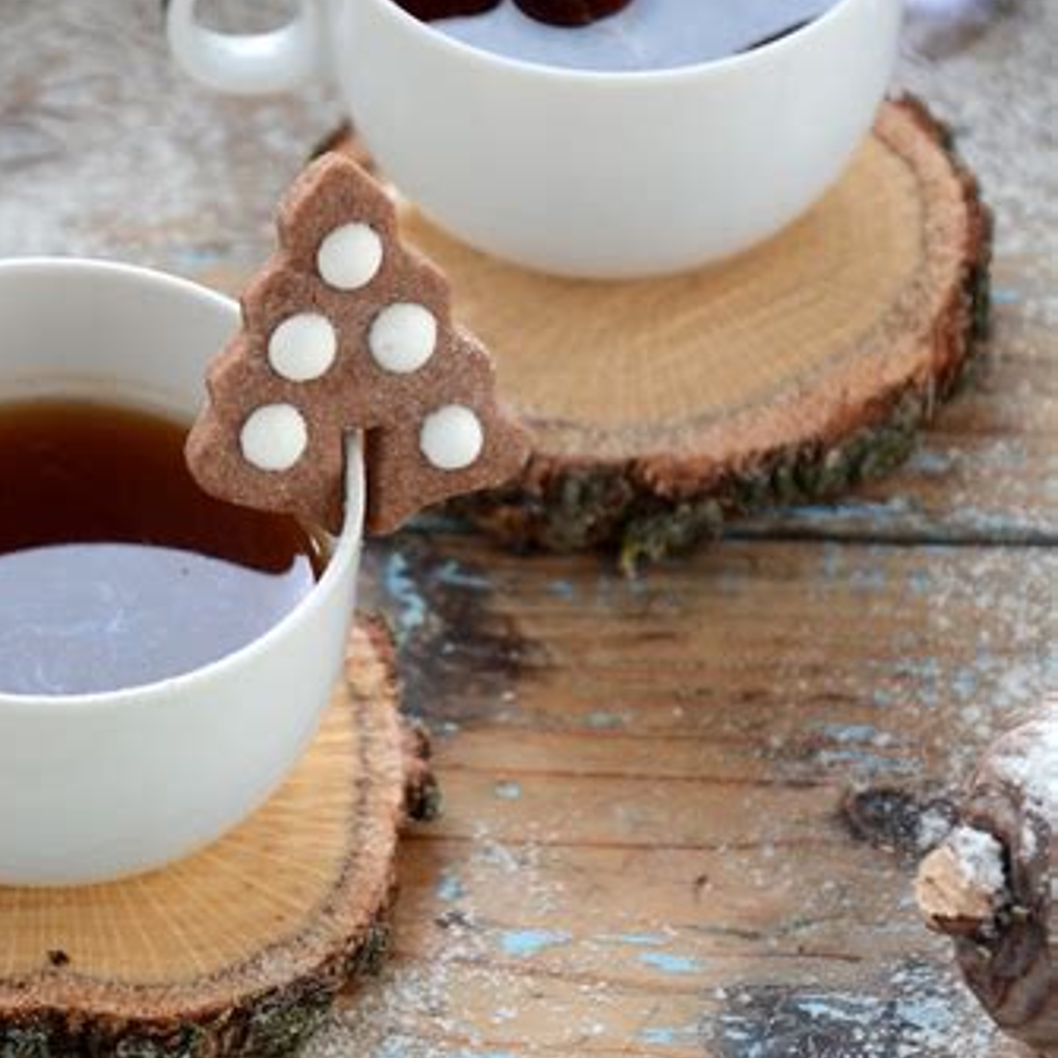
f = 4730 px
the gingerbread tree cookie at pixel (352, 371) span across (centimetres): 5
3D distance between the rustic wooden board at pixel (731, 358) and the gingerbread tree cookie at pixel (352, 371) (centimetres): 12
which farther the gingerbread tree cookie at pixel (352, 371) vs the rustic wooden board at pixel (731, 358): rustic wooden board
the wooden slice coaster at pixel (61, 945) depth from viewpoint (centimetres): 68
